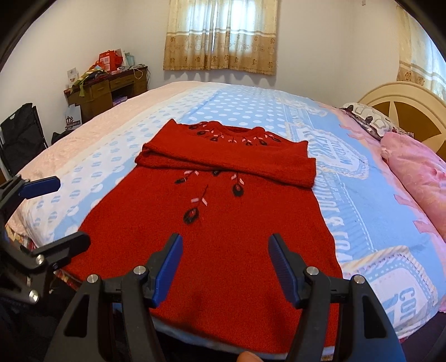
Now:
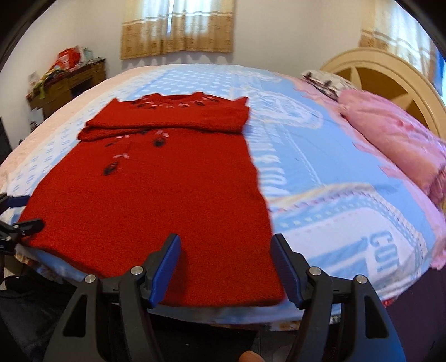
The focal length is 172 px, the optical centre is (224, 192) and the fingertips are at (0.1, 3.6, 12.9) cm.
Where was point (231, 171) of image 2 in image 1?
[312, 237]
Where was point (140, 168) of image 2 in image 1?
[224, 221]
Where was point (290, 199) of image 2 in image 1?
[353, 265]
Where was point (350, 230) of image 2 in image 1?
[388, 288]
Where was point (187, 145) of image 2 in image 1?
[266, 200]
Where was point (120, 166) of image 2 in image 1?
[201, 214]
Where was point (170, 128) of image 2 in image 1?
[243, 174]
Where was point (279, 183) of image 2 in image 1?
[345, 248]
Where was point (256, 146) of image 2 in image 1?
[324, 204]
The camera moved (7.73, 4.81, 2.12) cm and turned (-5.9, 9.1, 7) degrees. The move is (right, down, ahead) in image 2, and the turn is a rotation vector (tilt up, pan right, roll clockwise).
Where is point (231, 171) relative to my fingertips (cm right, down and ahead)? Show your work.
Match in image 1: (312, 237)
Lens distortion: too large to triangulate
Depth by eye ≈ 19.4 cm
Right of the camera = (x - centre x) · depth / focal length = (231 - 224) · 19.4 / 172 = 0.8 cm
Down from the camera = (y - centre y) · depth / focal length = (171 - 192) · 19.4 / 172 = -2.4 cm
Offset = (right, down, depth) - fingertips = (0.8, -2.4, 19.4) - (0.1, 3.6, 12.9) = (0.7, -6.0, 6.5) cm
If I closed now, would that point be between the fingertips? no
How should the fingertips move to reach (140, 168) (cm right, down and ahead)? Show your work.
Match in image 1: (224, 221)
Lens distortion: too large to triangulate
Depth by eye ≈ 19.7 cm
Right of the camera ≈ -10.7 cm
Down from the camera ≈ -3.0 cm
Offset = (right, down, depth) - fingertips = (-10.7, -3.0, 19.7) - (0.1, 3.6, 12.9) = (-10.8, -6.6, 6.8) cm
If I closed now, would that point be between the fingertips? no
